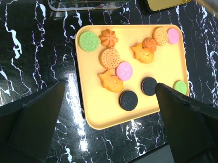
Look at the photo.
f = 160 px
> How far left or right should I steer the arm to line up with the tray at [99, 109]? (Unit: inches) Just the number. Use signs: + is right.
-1.0
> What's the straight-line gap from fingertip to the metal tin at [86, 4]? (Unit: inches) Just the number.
8.7
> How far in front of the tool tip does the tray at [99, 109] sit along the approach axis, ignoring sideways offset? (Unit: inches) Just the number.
2.8
